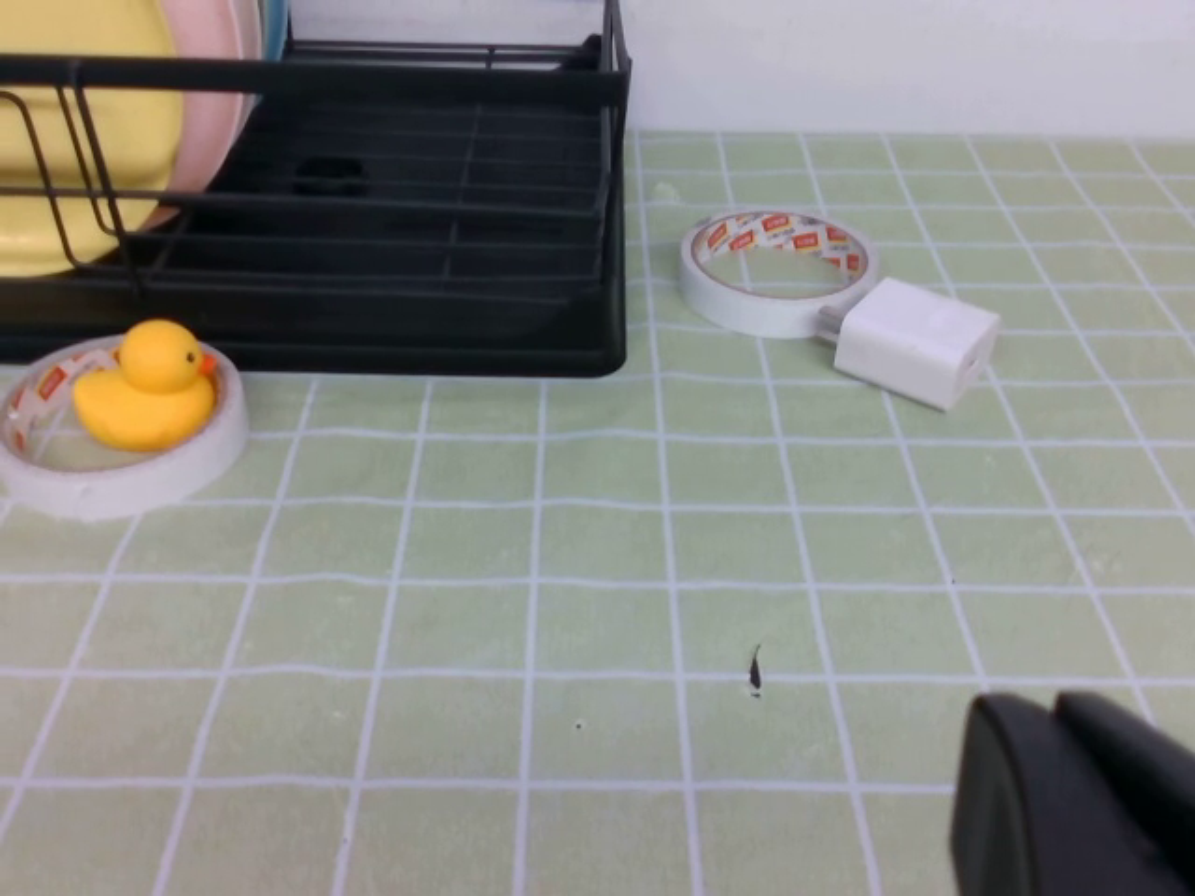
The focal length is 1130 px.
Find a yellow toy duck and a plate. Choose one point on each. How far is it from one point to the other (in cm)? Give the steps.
Yellow toy duck: pixel (152, 402), depth ~ 43.5 cm
Plate: pixel (139, 122), depth ~ 46.4 cm
Difference across the image ~ 11.7 cm
Depth difference = 46.4 - 43.5 = 2.9 cm
Total distance = sqrt(difference across the image**2 + depth difference**2) = sqrt(11.7**2 + 2.9**2) = 12.1 cm
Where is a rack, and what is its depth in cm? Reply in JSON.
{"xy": [407, 213], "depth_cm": 51.8}
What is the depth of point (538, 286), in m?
0.488
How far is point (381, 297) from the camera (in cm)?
47.8
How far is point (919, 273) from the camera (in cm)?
57.7
